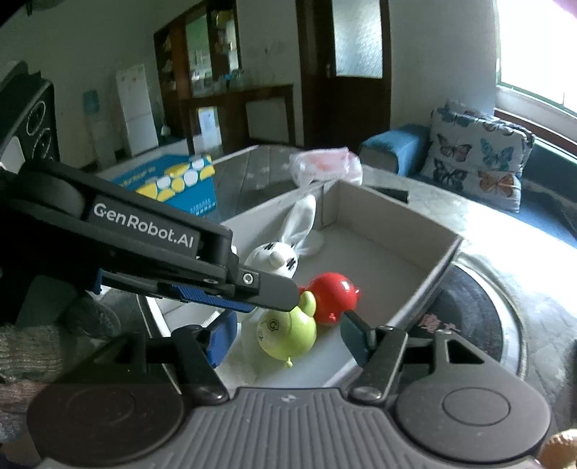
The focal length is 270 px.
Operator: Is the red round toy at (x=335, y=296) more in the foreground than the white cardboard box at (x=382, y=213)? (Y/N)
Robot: Y
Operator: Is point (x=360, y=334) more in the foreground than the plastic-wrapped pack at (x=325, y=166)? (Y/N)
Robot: Y
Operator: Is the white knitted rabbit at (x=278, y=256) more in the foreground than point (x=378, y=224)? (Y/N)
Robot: Y
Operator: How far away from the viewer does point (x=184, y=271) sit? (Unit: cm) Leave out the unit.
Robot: 8.0
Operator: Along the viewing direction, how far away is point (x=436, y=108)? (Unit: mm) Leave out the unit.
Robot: 1322
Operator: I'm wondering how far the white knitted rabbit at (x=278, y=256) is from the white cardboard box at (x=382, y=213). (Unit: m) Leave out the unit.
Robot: 0.150
